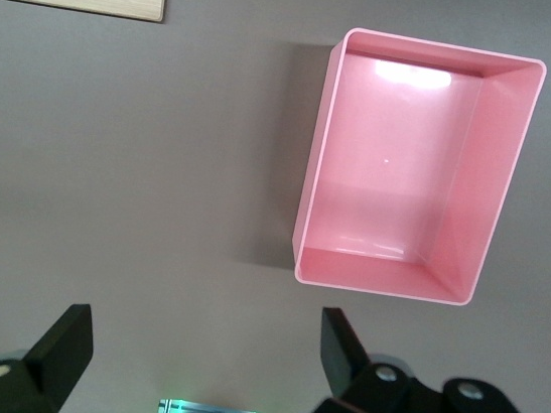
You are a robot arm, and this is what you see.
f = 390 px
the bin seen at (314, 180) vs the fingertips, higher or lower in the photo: higher
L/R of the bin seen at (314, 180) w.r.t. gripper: right
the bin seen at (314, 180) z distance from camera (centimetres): 49.2
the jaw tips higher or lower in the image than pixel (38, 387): higher
